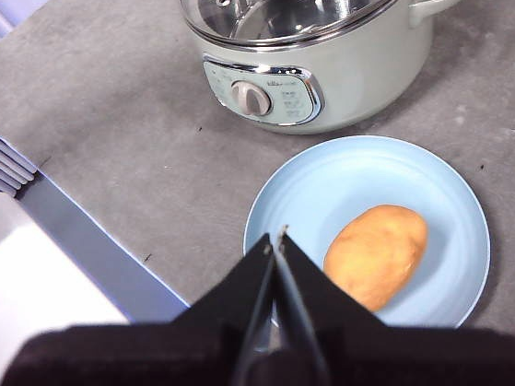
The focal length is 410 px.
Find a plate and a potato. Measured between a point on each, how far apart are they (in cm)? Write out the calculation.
Plate: at (341, 183), depth ≈ 39.8 cm
Potato: at (377, 255), depth ≈ 29.7 cm
Gap in the image plane ≈ 4.7 cm
Depth gap = 39.8 - 29.7 = 10.1 cm
Distance = √(gap in the image plane² + depth gap²) = √(4.7² + 10.1²) = 11.1 cm
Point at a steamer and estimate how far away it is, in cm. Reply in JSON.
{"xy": [341, 63], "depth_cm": 34.5}
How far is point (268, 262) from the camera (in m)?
0.108
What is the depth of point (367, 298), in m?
0.296
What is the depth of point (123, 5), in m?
0.677
